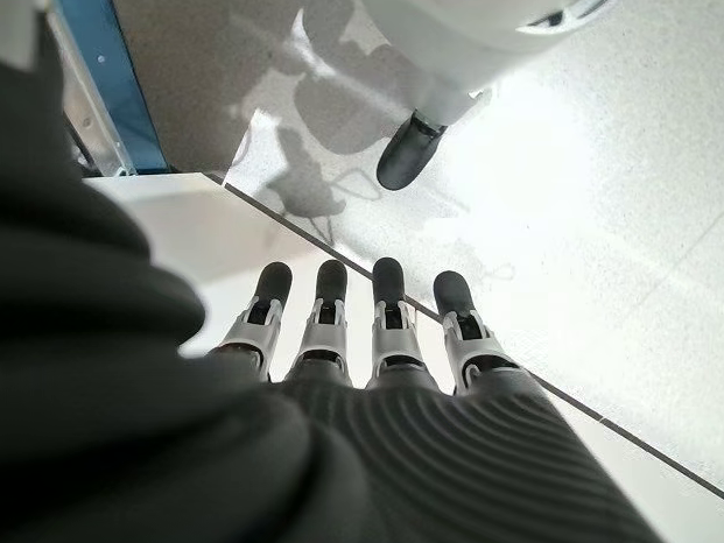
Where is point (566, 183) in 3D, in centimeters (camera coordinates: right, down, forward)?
(30.3, -13.2, 55.0)

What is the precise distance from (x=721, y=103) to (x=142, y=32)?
88.9 cm

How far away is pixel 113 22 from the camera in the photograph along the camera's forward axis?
285 mm

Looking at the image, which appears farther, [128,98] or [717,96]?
[717,96]

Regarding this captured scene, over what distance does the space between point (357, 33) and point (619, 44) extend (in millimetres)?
357

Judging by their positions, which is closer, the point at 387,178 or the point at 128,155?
the point at 128,155

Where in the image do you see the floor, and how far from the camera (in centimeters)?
[595, 226], 56.1 centimeters

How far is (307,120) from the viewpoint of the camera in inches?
22.76

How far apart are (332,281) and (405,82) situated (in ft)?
1.616

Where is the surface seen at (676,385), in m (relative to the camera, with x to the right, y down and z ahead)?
(0.522, 0.189, 0.613)

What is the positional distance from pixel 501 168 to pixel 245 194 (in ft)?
1.430

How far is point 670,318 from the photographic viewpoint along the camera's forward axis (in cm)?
58.1

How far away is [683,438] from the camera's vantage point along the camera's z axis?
0.635 metres

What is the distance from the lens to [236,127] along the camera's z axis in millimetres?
599

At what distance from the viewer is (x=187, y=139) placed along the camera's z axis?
619mm

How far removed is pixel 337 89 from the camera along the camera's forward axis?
0.558 m

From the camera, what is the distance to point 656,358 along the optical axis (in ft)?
1.980
